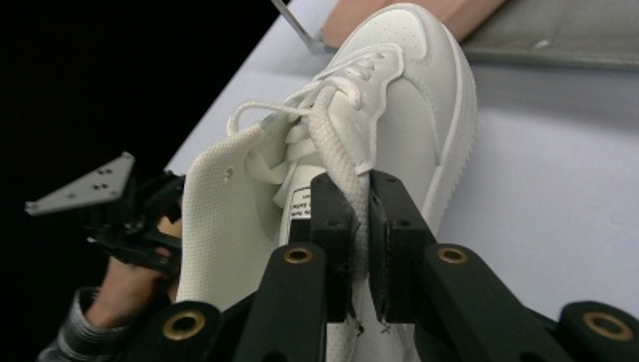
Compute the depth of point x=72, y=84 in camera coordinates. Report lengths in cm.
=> approximately 95.7 cm
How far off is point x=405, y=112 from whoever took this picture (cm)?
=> approximately 15.4 cm
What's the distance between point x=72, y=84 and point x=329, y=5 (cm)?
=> approximately 84.3 cm
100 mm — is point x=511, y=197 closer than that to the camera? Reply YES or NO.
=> NO
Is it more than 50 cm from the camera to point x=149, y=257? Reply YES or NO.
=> NO
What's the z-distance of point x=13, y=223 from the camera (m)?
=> approximately 0.973 m
